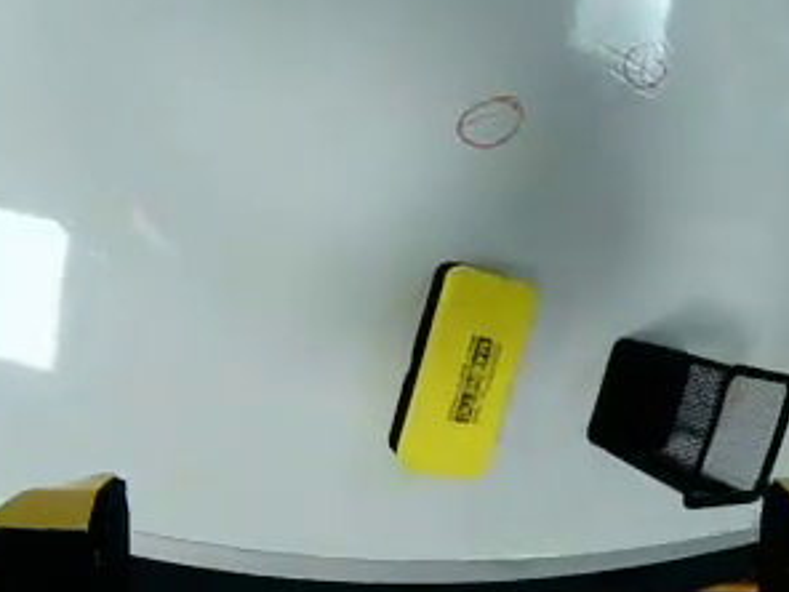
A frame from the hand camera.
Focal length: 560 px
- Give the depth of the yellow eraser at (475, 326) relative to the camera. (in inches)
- Around 10.9 in
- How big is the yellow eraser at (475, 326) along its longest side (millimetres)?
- Around 109 mm
